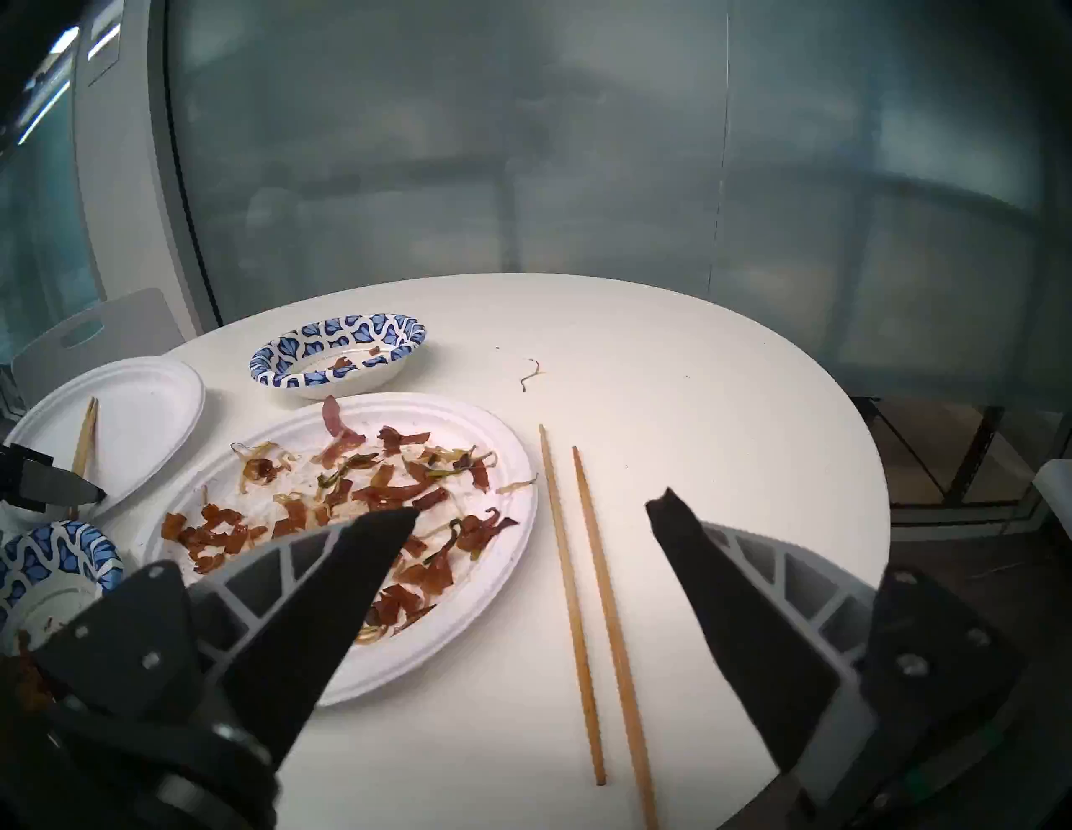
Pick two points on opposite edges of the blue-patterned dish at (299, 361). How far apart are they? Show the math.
Actual size ≈ 16.7 cm
Opposite edges: (251, 373), (424, 341)
Size in the image = √((424 - 251)² + (373 - 341)²) = 176 px
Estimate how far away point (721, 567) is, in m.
0.08
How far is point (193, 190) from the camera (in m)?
0.94
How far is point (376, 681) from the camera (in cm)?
14.3
